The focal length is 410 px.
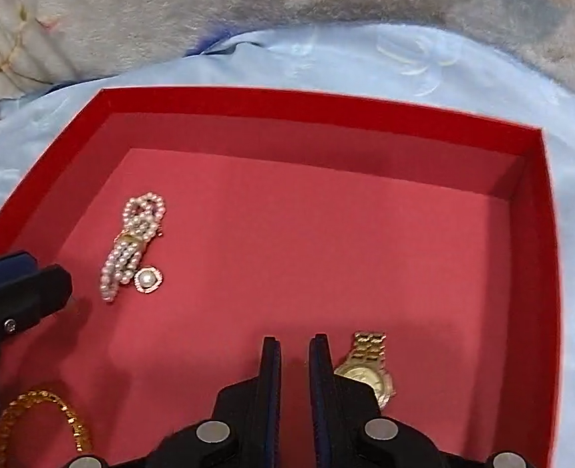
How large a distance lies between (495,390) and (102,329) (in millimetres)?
175

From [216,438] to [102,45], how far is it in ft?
1.169

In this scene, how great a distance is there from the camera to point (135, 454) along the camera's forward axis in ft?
0.465

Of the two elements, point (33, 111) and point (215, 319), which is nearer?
point (215, 319)

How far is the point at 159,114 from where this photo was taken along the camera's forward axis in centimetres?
22.6

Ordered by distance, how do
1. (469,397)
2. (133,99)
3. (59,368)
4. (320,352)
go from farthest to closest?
1. (133,99)
2. (59,368)
3. (469,397)
4. (320,352)

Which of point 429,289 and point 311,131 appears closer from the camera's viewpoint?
point 429,289

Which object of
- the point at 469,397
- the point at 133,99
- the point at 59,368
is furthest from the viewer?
the point at 133,99

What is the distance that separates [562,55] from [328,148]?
0.160 m

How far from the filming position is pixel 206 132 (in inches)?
8.92

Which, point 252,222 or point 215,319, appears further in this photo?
point 252,222

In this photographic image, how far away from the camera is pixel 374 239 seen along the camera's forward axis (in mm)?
188

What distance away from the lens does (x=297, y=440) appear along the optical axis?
0.140 meters

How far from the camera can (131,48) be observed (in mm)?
316

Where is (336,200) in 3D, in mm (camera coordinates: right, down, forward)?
(24, -17, 205)

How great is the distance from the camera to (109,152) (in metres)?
0.239

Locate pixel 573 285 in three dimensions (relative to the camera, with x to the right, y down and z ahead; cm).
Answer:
(13.1, 2.3, 15.5)

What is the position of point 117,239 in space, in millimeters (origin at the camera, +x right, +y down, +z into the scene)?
(-86, 2, 196)

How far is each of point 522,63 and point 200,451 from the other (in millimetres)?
255

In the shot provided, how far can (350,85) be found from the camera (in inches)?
8.99

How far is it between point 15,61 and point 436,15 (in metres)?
0.429

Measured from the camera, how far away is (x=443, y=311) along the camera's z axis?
0.162 m

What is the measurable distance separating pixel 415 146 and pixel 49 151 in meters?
0.190
